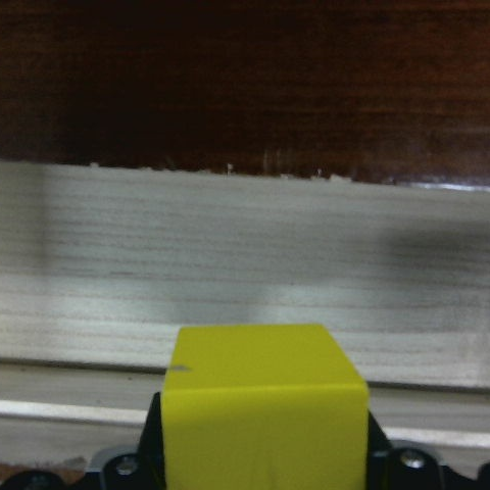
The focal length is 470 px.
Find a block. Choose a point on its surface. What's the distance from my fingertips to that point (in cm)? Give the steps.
Where the fingertips would meet: at (253, 416), depth: about 16.0 cm
Block: at (265, 402), depth: about 11.3 cm
Ahead = object depth - fingertip depth = 11.3 - 16.0 = -4.7 cm
Right of the fingertips: about -0.1 cm
Down from the fingertips: about -2.0 cm
Distance = sqrt(ahead^2 + right^2 + down^2) = sqrt((-4.7)^2 + (-0.1)^2 + (-2.0)^2) = 5.1 cm
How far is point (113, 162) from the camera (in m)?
0.139
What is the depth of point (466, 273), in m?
0.231
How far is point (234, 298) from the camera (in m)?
0.238
